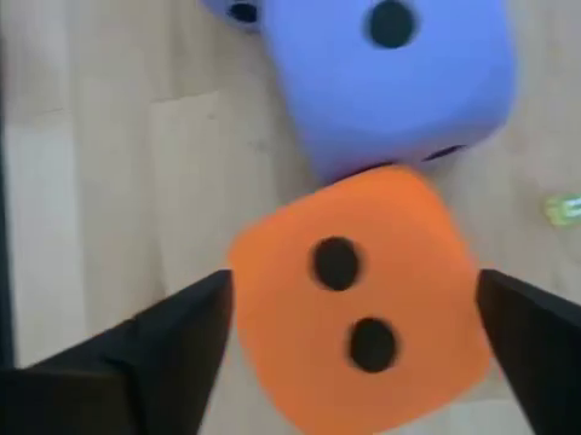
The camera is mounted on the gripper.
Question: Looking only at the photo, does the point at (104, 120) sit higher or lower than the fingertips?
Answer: Higher

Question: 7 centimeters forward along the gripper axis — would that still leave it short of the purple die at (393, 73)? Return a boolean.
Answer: False

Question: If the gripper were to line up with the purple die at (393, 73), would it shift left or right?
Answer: right

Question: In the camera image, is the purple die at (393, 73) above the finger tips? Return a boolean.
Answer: True

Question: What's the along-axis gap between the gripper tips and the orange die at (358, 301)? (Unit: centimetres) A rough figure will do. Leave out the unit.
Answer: 1

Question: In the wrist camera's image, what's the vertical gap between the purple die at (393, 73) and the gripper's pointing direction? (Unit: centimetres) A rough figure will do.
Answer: 6 up

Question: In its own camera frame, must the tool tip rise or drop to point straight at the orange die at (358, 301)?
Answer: down

